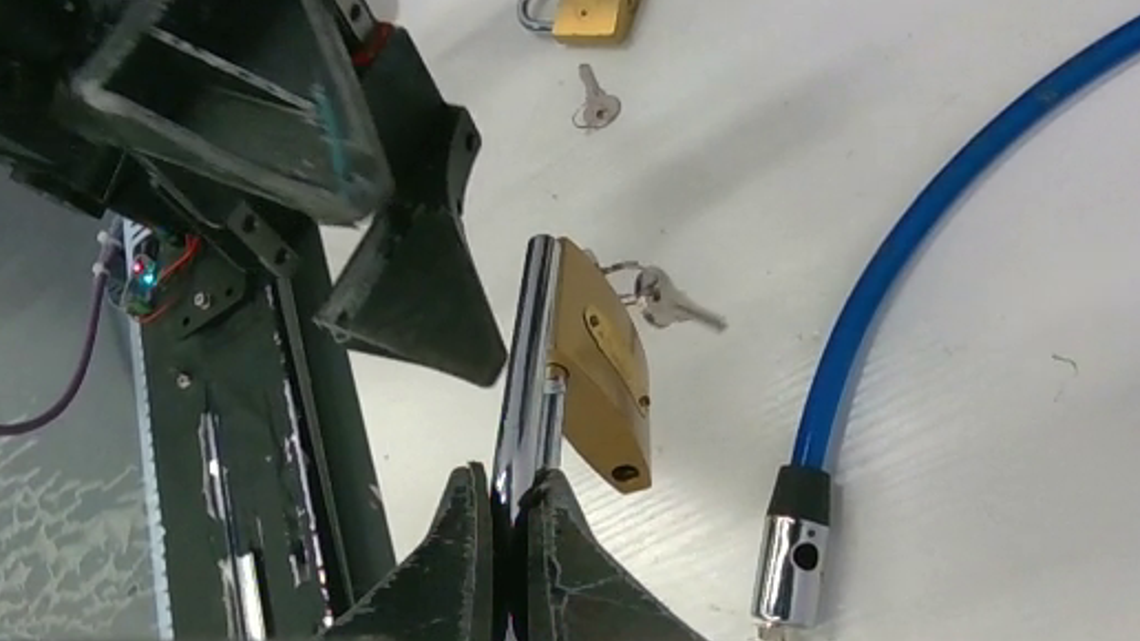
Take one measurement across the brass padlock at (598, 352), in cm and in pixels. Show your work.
Real size ~ 5.6 cm
Opposite edges: (596, 263), (601, 475)
Size in pixels = sqrt((601 - 596)**2 + (475 - 263)**2) = 212 px
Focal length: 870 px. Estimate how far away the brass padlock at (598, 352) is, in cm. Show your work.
Depth = focal length * real size / size in pixels = 870 * 5.6 / 212 = 23.0 cm
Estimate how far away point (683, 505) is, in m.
0.372
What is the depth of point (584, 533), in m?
0.111
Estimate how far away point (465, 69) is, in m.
0.509
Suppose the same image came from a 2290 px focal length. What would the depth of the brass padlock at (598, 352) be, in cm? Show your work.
Depth = focal length * real size / size in pixels = 2290 * 5.6 / 212 = 60.5 cm
